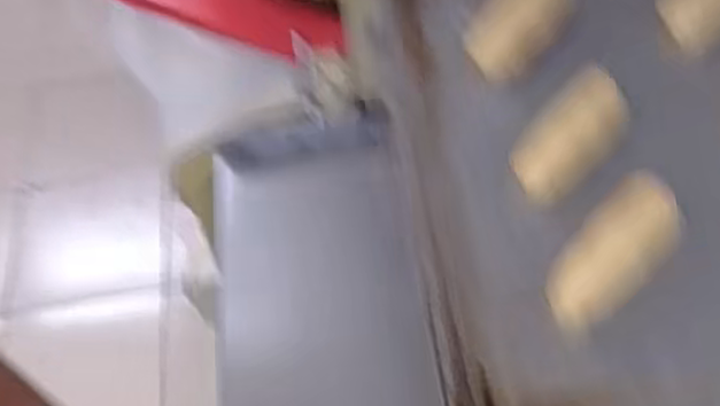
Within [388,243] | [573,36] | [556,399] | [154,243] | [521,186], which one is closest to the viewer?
[556,399]

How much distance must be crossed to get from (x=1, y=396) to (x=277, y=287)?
0.406m

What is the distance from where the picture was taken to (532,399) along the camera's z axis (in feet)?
1.325

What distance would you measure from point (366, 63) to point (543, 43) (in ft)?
0.780

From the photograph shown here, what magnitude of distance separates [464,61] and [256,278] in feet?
1.088

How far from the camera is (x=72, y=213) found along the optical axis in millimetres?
1984

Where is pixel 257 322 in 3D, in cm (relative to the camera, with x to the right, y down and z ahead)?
(-9.2, 10.9, 78.5)

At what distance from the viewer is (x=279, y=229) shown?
2.474ft

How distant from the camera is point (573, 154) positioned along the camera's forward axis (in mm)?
479

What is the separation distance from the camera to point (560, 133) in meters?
0.474

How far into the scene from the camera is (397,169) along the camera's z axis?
2.265 ft

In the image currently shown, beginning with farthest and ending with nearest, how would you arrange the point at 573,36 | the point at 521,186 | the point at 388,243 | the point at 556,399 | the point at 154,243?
the point at 154,243 → the point at 388,243 → the point at 573,36 → the point at 521,186 → the point at 556,399

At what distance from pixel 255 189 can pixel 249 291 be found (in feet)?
0.318

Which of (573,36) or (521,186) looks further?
(573,36)

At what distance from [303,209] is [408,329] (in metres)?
0.135

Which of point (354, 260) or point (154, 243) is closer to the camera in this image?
point (354, 260)

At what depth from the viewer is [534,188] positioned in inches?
18.62

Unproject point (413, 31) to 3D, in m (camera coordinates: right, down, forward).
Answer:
(0.033, -0.104, 0.526)

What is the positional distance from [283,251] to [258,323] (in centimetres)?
7.5

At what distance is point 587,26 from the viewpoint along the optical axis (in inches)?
21.14

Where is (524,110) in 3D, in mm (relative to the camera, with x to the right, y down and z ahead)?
(97, -55, 510)

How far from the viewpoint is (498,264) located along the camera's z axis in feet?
1.475

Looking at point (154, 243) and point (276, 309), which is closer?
point (276, 309)
